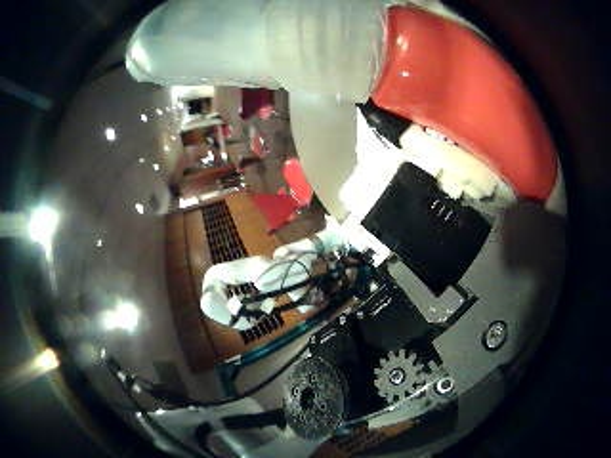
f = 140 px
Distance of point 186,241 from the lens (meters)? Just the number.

3.163

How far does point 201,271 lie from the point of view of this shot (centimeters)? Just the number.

283.3

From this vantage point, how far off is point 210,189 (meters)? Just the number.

4.578

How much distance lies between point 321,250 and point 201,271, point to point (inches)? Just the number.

135.0

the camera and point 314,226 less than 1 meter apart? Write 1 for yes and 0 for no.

0

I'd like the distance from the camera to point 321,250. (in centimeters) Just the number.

60.9

